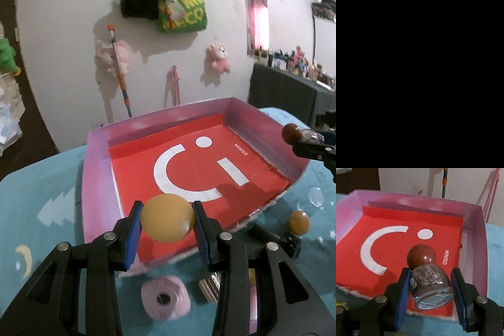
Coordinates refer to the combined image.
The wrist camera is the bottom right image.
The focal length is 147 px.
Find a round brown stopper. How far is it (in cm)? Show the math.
Position in the image: (422, 257)
Edges: (407, 259), (435, 252)
Span in pixels = √((435 − 407)² + (259 − 252)²) = 29 px
True span ≈ 2.5 cm
Depth = focal length × true span / span in pixels = 147 × 2.5 / 29 = 12.7 cm
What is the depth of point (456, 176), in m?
1.092
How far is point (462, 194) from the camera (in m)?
1.172
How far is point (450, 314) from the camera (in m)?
0.180
